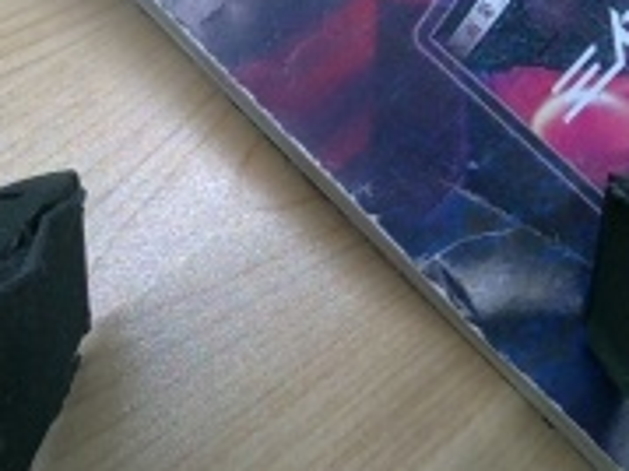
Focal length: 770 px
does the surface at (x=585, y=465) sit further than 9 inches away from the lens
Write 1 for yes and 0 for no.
0

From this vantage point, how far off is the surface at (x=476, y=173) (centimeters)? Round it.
10 centimeters.

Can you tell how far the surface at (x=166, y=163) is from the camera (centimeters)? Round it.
12 centimeters.

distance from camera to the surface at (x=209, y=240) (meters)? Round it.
0.12 meters.

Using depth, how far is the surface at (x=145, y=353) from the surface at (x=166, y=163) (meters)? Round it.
0.03 meters.

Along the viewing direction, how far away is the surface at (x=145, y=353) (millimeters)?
108 millimeters.

